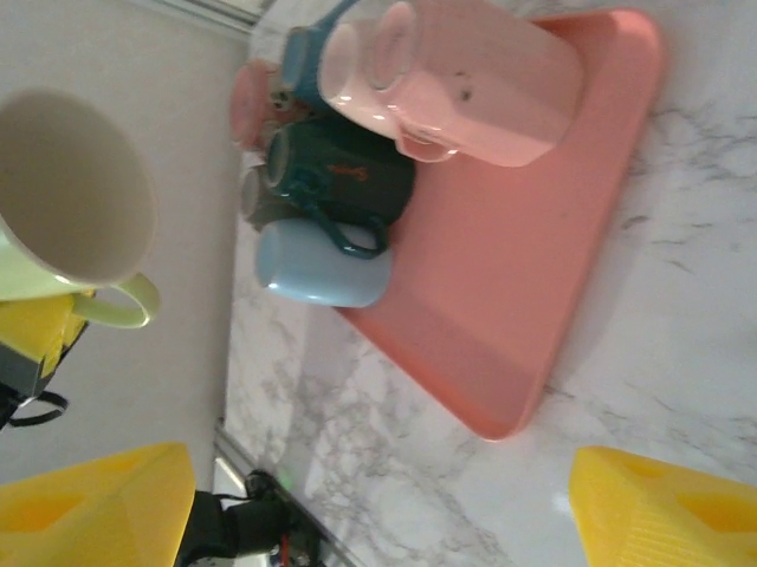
If a finger tracing straight across the picture must touch the light green mug at pixel (77,197) before the pink mug at pixel (474,82), does it start from the left or right?
left

Were the wrist camera rolled upside down about its lens axis, would the light blue mug at pixel (301,266) show up to the right or left of the light green mug at pixel (77,197)?
left

If the pink mug at pixel (474,82) and the light blue mug at pixel (301,266) swapped places, which way would the pink mug at pixel (474,82) have to move across the image, left or right?
left

Were both items moved onto the same ray from the camera without changing their distances, which would be the occluded one, the light blue mug at pixel (301,266) or the pink mug at pixel (474,82)?
the light blue mug

